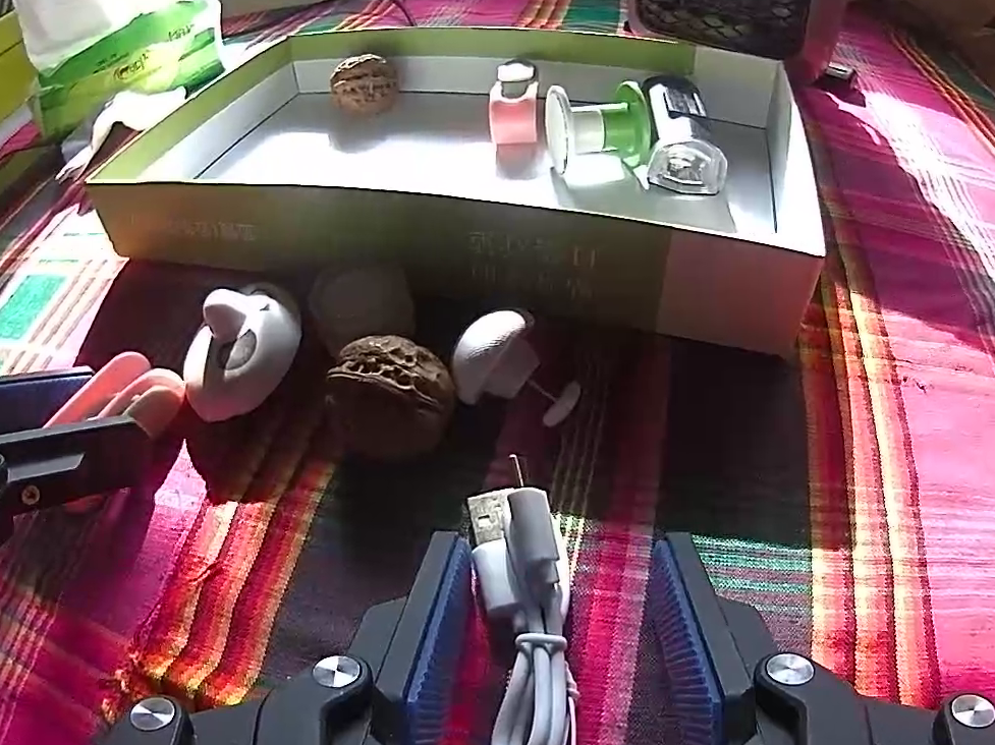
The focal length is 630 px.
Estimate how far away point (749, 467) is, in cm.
14.2
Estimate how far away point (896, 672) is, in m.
0.108
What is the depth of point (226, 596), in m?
0.120
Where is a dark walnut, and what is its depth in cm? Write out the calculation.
Position in the image: (393, 398)
Endpoints: (326, 397), (454, 397)
Span in the image = 454 - 326 = 128 px
Actual span ≈ 2.9 cm
Depth = focal length * actual span / span in the image = 630 * 2.9 / 128 = 14.3 cm
